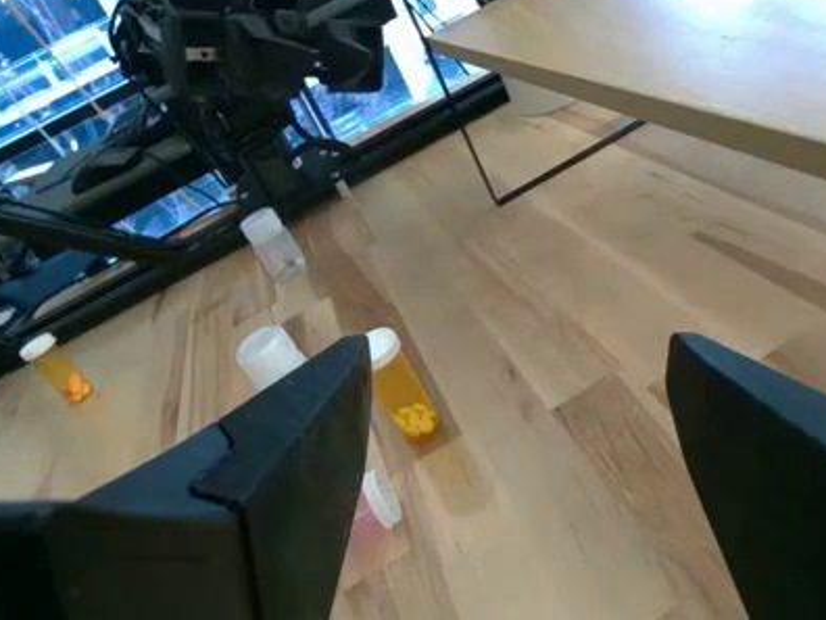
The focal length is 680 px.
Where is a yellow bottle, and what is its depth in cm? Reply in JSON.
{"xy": [399, 391], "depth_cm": 34.2}
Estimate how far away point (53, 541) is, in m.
0.035
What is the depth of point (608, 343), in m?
0.364
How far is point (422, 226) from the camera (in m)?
0.590
